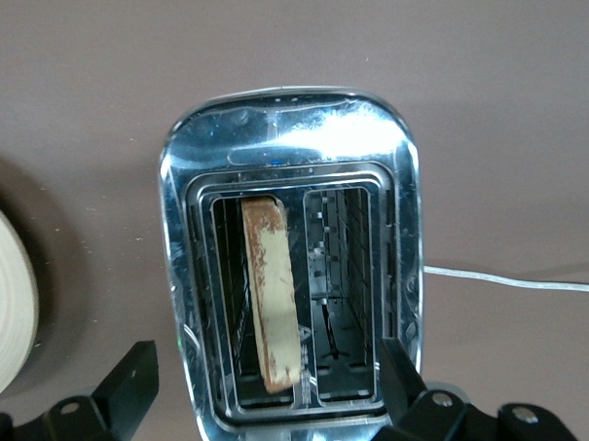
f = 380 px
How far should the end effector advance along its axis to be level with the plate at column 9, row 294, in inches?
8.3 in.
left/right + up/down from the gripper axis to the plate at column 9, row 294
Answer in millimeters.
Left: 274 mm / down: 51 mm.
